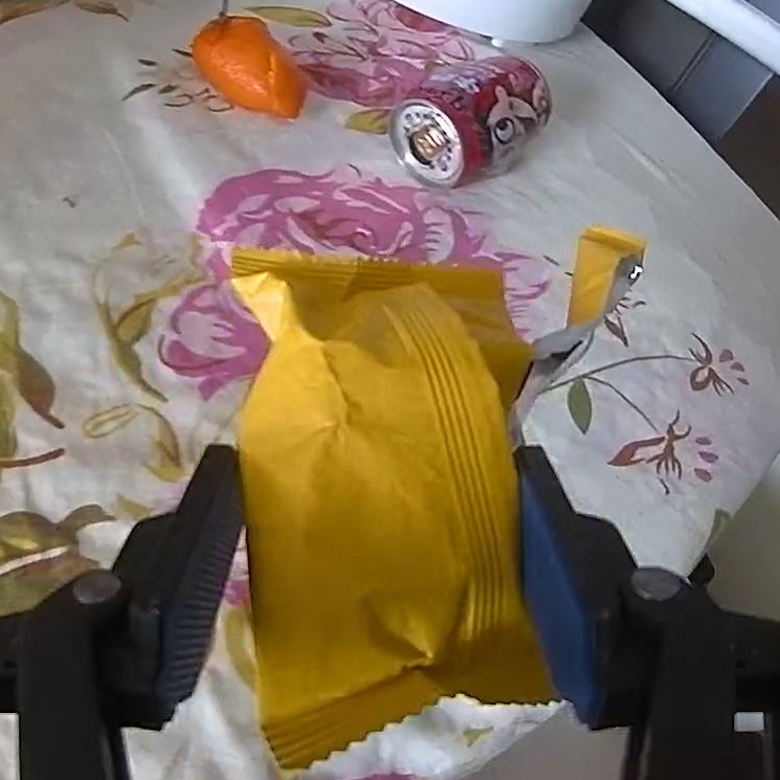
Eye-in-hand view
Question: If the gripper picked up the yellow wrapper at (392, 481), would it bring it closer to the camera or farther from the camera to place it at the red can at (475, 119)?
Answer: farther

Question: From what you can see, is the red can at (475, 119) narrow enough to fit between fingers opened to 0.12 m?
Answer: Yes

Question: In this wrist-camera shot, is the orange peel at (250, 64) to the right or the left of the red can at (475, 119)?
Answer: left

